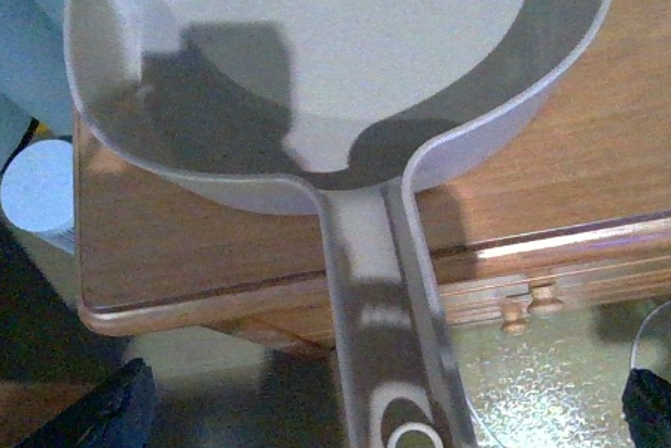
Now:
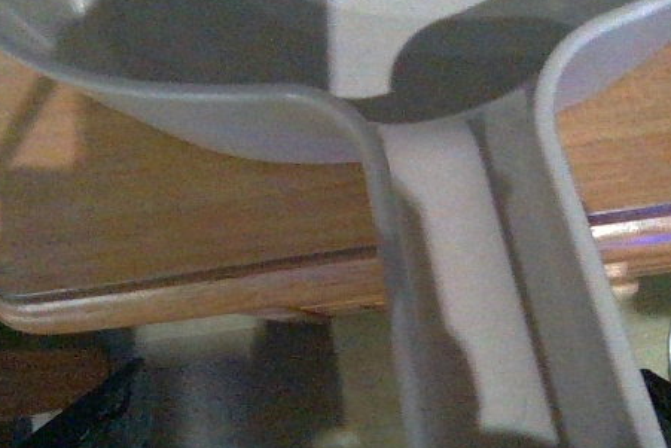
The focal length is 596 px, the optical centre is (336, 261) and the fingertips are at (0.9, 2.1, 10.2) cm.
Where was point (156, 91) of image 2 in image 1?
[199, 176]
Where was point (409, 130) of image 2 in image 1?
[346, 195]
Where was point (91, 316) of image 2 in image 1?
[152, 320]
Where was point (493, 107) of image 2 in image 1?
[393, 182]
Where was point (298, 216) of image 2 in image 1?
[289, 249]
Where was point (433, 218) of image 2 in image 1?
[358, 252]
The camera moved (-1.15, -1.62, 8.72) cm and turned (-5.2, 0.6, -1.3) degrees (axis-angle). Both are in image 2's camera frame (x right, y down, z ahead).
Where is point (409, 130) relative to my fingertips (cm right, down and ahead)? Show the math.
Match in image 1: (346, 195)
Lens distortion: small
Corrected for the turn = (346, 195) rotated by (5.2, -0.6, 1.3) degrees = (342, 140)
Shift in x = 342 - 409 = -67 px
Pixels from centre = 342 - 336 = 6 px
Depth = (focal length * move right - pixels from centre * move ahead) / shift = (596 * (-1.15) - 6 * 8.72) / (-67) = (-685.4 - 52.32) / (-67) = -737.72 / (-67) = 11.0 cm
Right of the camera = (x - centre x) * depth / focal length = (409 - 336) * 11.0 / 596 = 1.3 cm
Down from the camera = (y - centre y) * depth / focal length = (130 - 261) * 11.0 / 596 = -2.4 cm
Offset = (right, down, depth) - fingertips = (1.3, -2.4, 11.0) - (0.9, 2.1, 10.2) = (0.4, -4.5, 0.8) cm
Between the fingers? no
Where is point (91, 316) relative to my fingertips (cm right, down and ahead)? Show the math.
Match in image 1: (152, 320)
Lens distortion: small
Corrected for the turn = (152, 320) rotated by (5.2, -0.6, 1.3) degrees = (145, 262)
Shift in x = 145 - 91 = 54 px
Pixels from centre = 145 - 336 = -191 px
Depth = (focal length * move right - pixels from centre * move ahead) / shift = (596 * (-1.15) - (-191) * 8.72) / 54 = (-685.4 - (-1665.52)) / 54 = 980.12 / 54 = 18.2 cm
Right of the camera = (x - centre x) * depth / focal length = (91 - 336) * 18.2 / 596 = -7.5 cm
Down from the camera = (y - centre y) * depth / focal length = (316 - 261) * 18.2 / 596 = 1.7 cm
Offset = (right, down, depth) - fingertips = (-7.5, 1.7, 18.2) - (0.9, 2.1, 10.2) = (-8.4, -0.4, 8.0) cm
Between the fingers? no
